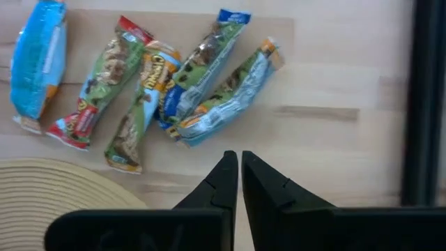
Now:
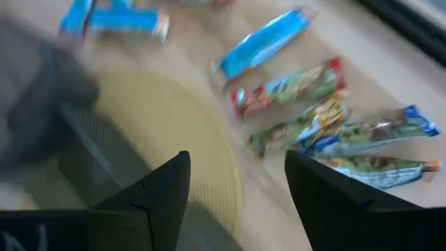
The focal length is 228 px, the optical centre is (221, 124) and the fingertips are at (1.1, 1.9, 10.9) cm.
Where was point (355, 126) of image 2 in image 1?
[184, 64]
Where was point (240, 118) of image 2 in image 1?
[84, 145]
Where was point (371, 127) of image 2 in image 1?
[197, 53]
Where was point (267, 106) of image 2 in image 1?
[94, 112]
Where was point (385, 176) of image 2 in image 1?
[246, 85]
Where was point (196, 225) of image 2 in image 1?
out of view
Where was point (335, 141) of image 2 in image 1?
[181, 92]
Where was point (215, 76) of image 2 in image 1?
[23, 125]
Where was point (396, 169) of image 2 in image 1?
[247, 73]
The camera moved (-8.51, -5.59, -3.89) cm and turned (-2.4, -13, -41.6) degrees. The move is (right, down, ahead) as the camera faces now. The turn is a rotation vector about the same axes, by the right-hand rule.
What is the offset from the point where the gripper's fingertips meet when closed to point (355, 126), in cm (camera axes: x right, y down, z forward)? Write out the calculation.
In image 1: (184, 64)
Lens distortion: small
Without the rotation = (184, 64) rotated by (2.4, 13, 41.6) degrees = (285, 62)
Parallax in x = 285 - 355 = -70 px
Pixels from centre = 285 - 221 = 64 px
Depth = (focal length × move right - pixels from centre × move ahead) / parallax = (228 × (-8.51) - 64 × (-3.89)) / (-70) = (-1940.28 - (-248.96)) / (-70) = -1691.32 / (-70) = 24.2 cm
Right of the camera ≈ 14.5 cm
Down from the camera ≈ 0.3 cm
From the fingertips = (right, down, depth) - fingertips = (14.5, 0.3, 24.2) - (1.1, 1.9, 10.9) = (13.4, -1.6, 13.3) cm
Between the fingers? no
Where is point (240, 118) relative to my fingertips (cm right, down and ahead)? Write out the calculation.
In image 1: (84, 145)
Lens distortion: small
Without the rotation = (84, 145) rotated by (2.4, 13, 41.6) degrees = (164, 64)
Parallax in x = 164 - 240 = -76 px
Pixels from centre = 164 - 221 = -57 px
Depth = (focal length × move right - pixels from centre × move ahead) / parallax = (228 × (-8.51) - (-57) × (-3.89)) / (-76) = (-1940.28 - 221.73) / (-76) = -2162.01 / (-76) = 28.4 cm
Right of the camera ≈ 2.3 cm
Down from the camera ≈ -0.6 cm
From the fingertips = (right, down, depth) - fingertips = (2.3, -0.6, 28.4) - (1.1, 1.9, 10.9) = (1.2, -2.5, 17.5) cm
Between the fingers? no
